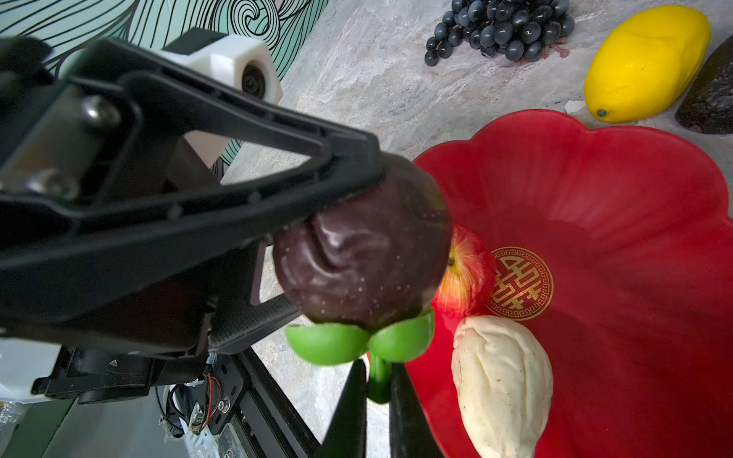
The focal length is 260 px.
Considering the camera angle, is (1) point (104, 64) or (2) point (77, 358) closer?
(1) point (104, 64)

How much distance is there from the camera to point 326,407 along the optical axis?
267 millimetres

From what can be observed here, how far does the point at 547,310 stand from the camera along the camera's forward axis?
20.5cm

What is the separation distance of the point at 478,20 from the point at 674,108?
0.655ft

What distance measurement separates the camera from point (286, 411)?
0.290 metres

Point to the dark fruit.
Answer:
[364, 254]

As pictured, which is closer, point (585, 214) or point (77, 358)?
point (585, 214)

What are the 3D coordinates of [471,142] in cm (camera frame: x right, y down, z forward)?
(8.6, -7.1, 23.6)

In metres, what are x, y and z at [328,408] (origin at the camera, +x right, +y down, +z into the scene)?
(-0.050, 0.177, 0.265)

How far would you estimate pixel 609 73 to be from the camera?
0.654ft

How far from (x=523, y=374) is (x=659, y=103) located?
0.706 feet

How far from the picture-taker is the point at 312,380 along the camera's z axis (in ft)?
0.936

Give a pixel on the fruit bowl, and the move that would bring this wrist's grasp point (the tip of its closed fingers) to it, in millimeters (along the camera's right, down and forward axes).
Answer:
(594, 179), offset (170, -84, 106)

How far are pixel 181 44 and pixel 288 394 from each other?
31.2 cm

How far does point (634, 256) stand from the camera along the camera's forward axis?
18.3 cm

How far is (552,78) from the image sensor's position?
273 mm

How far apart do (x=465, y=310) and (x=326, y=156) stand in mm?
160

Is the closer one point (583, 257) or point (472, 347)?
point (472, 347)

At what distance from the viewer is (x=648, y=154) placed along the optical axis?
0.174 m
